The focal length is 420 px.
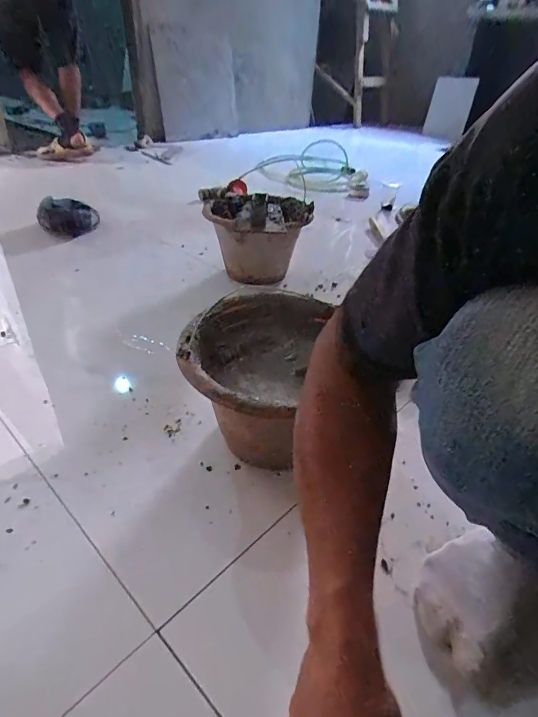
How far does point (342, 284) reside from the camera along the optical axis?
1.11 metres

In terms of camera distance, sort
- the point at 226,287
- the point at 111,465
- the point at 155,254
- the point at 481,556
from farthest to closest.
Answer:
the point at 155,254, the point at 226,287, the point at 111,465, the point at 481,556

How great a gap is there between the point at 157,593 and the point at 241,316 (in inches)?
14.29

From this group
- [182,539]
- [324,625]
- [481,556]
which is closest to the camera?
[324,625]

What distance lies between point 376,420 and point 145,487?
35.3 centimetres

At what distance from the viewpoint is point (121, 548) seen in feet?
1.57

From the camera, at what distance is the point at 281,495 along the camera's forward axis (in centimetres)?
54.1

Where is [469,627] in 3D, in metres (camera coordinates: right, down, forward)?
(0.194, 0.260, 0.410)

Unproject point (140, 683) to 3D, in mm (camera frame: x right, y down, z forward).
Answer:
(-113, 285, 372)

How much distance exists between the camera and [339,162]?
2.35m

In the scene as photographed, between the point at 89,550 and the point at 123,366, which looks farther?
the point at 123,366

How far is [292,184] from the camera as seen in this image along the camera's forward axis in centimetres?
216.1

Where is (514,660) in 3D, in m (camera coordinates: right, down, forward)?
(0.227, 0.278, 0.392)

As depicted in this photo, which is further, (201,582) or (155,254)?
(155,254)

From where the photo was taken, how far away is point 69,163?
242.1 centimetres

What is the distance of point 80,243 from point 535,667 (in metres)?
1.41

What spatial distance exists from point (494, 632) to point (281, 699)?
0.21 meters

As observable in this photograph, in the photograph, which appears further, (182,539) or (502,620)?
(182,539)

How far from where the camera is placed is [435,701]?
37.7cm

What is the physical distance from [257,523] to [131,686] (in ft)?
0.65

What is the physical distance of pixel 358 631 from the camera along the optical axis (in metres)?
0.28

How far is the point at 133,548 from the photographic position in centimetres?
48.1

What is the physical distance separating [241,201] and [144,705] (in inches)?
38.01
